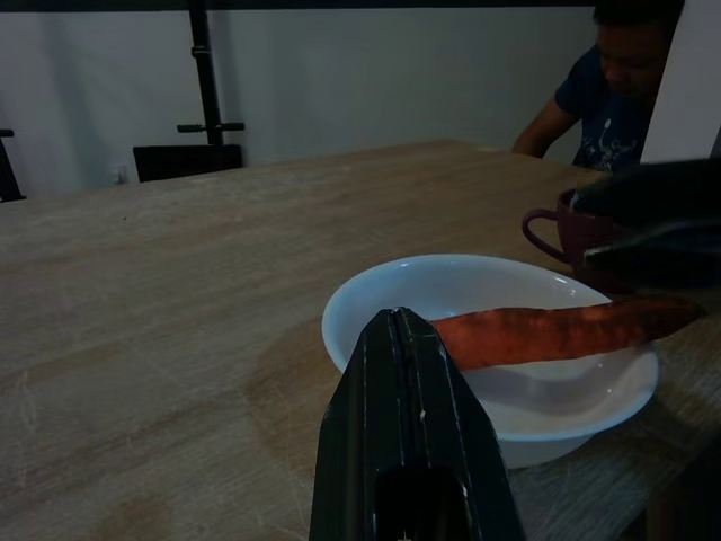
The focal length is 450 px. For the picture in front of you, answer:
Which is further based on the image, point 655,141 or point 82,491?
point 655,141

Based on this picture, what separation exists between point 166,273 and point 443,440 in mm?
364

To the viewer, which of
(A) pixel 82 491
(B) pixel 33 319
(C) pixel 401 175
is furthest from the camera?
(C) pixel 401 175

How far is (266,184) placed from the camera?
62.4cm

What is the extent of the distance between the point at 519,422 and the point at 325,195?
41.0 centimetres

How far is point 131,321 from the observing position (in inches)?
12.36

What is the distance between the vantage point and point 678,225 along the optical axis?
159 mm

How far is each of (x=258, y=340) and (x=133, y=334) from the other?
0.086 m

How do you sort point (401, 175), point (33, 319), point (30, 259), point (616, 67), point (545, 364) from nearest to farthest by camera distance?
point (545, 364) → point (33, 319) → point (30, 259) → point (401, 175) → point (616, 67)

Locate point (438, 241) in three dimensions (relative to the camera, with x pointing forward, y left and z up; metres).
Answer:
(0.444, -0.080, 0.031)

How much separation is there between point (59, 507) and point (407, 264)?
0.703 feet

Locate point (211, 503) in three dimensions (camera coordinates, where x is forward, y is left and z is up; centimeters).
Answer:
(18.9, 6.2, -9.7)

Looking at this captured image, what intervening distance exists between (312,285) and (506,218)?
0.850 feet

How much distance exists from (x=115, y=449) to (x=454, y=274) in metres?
0.213

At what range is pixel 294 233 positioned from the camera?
46.2 centimetres

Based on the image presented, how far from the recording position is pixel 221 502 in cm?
19.0

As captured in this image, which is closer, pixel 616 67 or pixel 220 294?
pixel 220 294

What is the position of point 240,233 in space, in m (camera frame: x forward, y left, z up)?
(0.462, 0.121, 0.041)

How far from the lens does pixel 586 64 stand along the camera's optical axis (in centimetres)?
92.6

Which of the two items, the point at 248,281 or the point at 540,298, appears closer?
the point at 540,298

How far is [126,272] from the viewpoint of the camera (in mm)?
383

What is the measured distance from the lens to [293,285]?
1.187 feet

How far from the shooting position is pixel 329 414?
0.260ft
